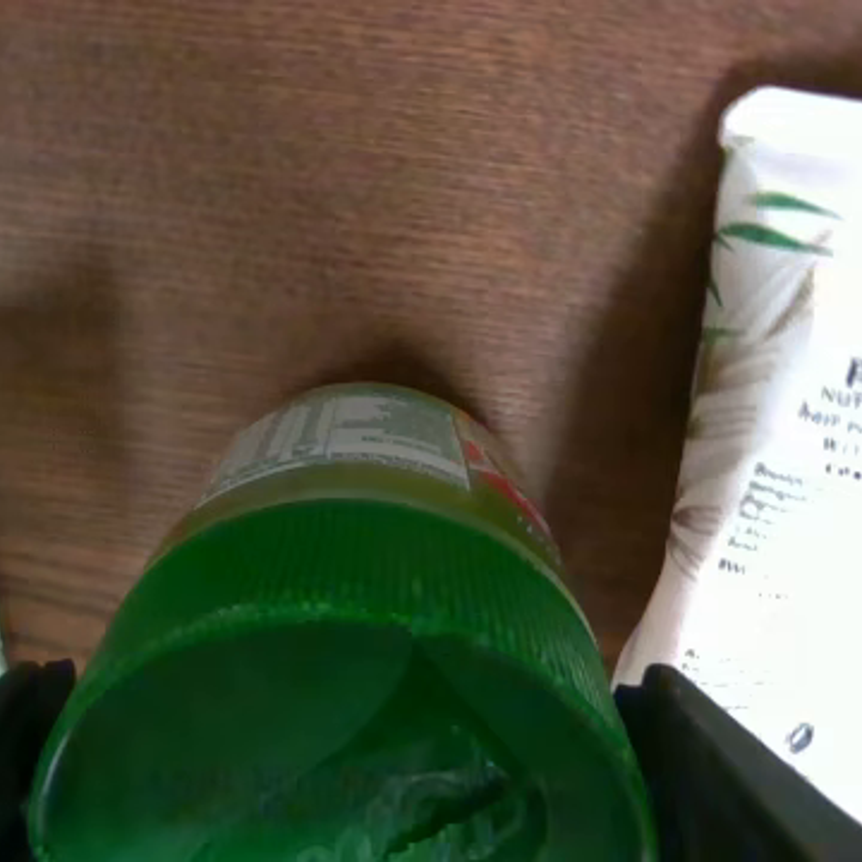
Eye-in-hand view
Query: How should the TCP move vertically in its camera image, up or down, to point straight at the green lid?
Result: up
